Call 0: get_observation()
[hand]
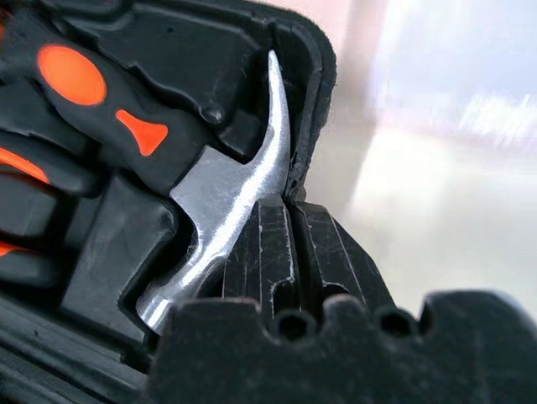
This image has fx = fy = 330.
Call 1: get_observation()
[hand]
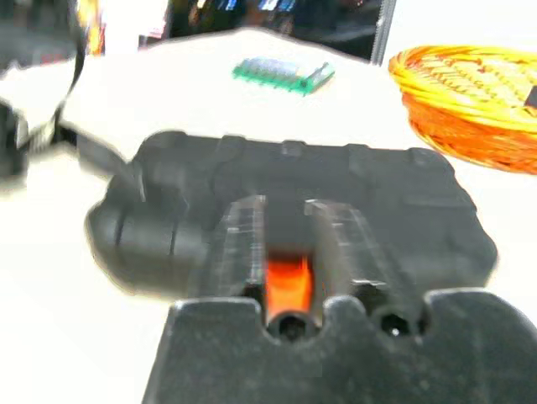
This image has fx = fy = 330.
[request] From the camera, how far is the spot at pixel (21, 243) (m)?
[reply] 0.223 m or so.
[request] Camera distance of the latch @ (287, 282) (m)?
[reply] Approximately 0.150 m.
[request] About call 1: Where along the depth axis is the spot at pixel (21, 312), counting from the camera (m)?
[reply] About 0.182 m from the camera.
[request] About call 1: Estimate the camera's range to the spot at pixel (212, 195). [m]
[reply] 0.184 m, roughly.
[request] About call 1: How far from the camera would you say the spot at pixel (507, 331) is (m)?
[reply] Roughly 0.050 m.
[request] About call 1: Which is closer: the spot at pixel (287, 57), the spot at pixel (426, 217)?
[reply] The closer one is the spot at pixel (426, 217).
